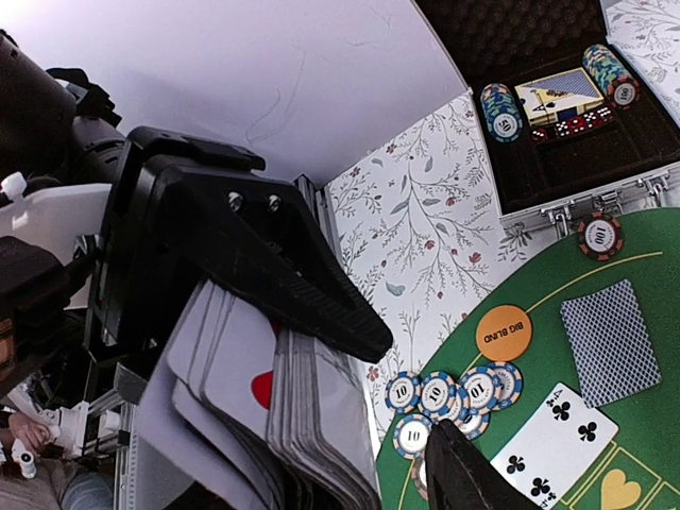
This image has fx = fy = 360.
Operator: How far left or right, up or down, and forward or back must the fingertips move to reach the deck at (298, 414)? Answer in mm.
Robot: left 11, up 25, back 12
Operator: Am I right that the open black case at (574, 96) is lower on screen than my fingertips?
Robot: no
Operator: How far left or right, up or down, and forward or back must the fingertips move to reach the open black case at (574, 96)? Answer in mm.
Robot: right 249, up 108, forward 286
